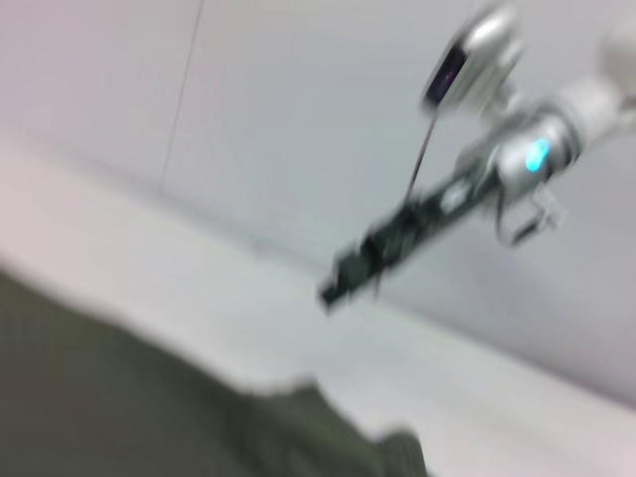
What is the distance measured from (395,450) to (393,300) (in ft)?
1.096

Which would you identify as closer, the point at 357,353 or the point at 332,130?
the point at 357,353

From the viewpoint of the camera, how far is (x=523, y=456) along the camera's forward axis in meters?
0.575

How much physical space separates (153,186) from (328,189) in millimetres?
301

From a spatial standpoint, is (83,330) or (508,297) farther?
(508,297)

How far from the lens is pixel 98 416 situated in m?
0.457

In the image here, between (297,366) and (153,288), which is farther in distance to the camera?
(153,288)

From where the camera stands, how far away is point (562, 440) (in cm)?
63.0

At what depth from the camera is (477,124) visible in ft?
2.465

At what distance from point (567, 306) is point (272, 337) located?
0.364 meters

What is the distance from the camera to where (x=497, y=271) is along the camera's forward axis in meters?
0.770

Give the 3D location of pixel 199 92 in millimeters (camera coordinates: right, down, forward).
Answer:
(-167, -223, 904)

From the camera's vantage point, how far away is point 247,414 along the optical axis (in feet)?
1.618

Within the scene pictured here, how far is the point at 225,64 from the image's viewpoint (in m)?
0.878

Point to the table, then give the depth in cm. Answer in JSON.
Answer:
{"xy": [496, 398], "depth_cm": 68.6}

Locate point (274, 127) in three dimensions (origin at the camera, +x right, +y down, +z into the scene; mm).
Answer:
(-53, -164, 863)

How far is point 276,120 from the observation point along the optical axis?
860 millimetres

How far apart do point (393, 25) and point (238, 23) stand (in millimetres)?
224
